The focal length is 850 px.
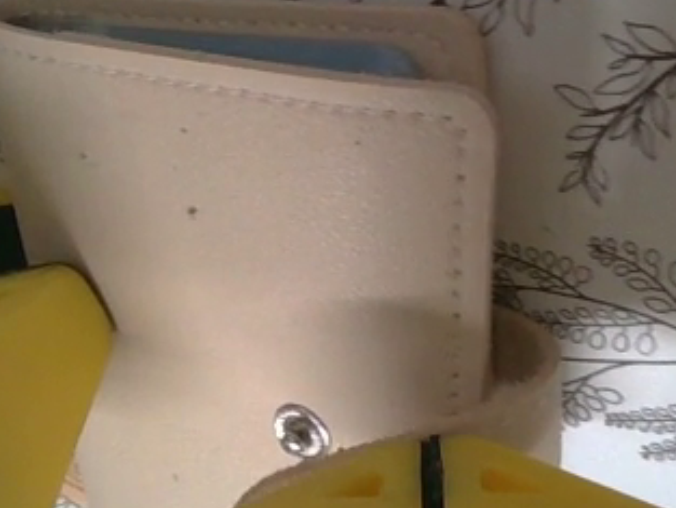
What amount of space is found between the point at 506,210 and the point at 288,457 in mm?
46

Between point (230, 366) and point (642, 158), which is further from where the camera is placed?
point (230, 366)

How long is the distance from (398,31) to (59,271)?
0.199 feet

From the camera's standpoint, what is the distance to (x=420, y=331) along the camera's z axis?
0.101 m

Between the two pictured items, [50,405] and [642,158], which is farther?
[50,405]

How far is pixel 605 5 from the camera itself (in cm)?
8.8

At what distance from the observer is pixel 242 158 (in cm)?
10.0

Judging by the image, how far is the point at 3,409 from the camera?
0.365 ft

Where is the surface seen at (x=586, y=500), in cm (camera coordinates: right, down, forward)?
(2.2, 2.2, 7.5)

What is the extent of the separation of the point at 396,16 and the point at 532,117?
20 millimetres

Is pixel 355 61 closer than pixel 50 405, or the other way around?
pixel 355 61

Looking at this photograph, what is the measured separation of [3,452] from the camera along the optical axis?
111mm

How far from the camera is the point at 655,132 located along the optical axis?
93 mm

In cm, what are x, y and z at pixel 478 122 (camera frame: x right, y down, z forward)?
(1.5, -1.4, 8.6)

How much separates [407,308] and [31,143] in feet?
0.189

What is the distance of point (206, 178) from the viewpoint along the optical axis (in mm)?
104

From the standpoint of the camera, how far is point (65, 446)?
0.400 feet

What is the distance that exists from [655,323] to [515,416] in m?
0.022

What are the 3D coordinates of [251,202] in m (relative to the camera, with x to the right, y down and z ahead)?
(-0.010, -0.006, 0.102)

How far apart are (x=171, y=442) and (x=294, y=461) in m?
0.023

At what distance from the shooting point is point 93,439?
0.147m
